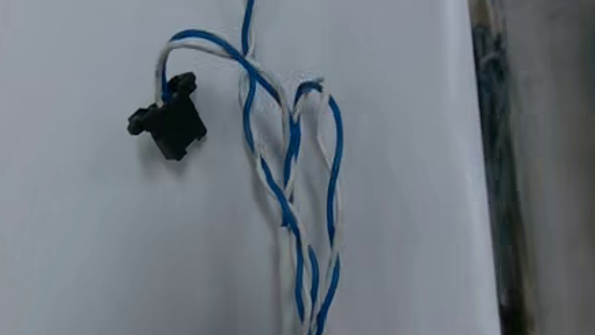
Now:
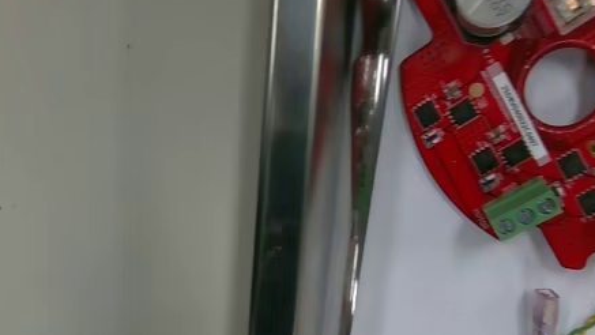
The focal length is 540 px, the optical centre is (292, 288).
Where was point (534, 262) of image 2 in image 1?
out of view
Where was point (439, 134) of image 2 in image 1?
out of view
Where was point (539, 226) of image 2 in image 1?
out of view
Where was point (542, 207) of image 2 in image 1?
out of view
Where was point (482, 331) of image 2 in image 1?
out of view
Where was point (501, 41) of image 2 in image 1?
out of view
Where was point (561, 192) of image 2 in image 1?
out of view
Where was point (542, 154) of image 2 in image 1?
out of view
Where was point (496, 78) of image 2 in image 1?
out of view
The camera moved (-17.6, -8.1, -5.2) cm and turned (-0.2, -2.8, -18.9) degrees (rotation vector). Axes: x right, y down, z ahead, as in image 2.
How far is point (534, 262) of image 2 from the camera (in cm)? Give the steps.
Same point in image 1: out of view, so can't triangulate
Estimated depth ≈ 14.5 cm
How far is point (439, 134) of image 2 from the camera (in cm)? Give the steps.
Same point in image 1: out of view, so can't triangulate
Estimated depth ≈ 13.8 cm
